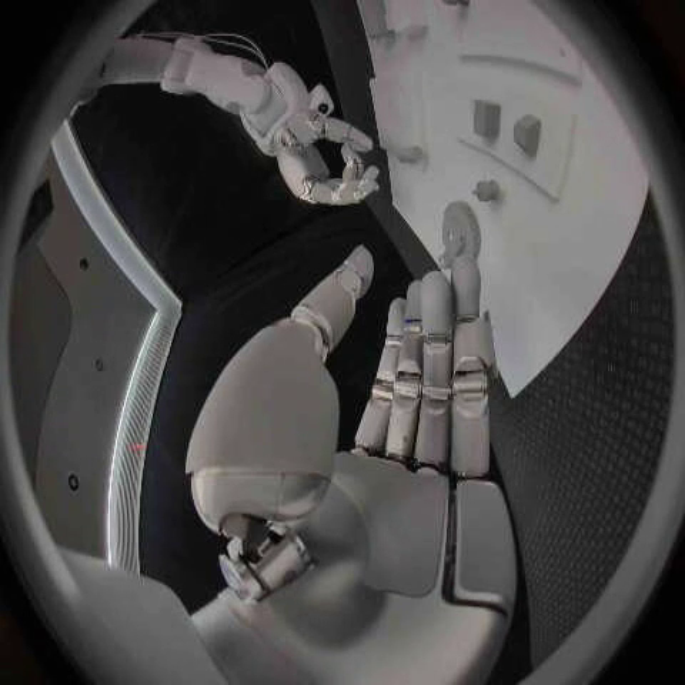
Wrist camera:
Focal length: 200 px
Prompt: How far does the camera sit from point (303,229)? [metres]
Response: 1.498 metres from the camera.

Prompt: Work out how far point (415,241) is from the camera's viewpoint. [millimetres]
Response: 333 millimetres or so.

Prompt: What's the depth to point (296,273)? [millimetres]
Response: I'd say 1315 millimetres.

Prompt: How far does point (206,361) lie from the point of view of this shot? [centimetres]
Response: Looks like 119.8 centimetres.

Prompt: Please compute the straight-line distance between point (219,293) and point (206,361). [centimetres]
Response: ~53.0 centimetres

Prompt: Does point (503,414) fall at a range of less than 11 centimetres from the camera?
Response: no

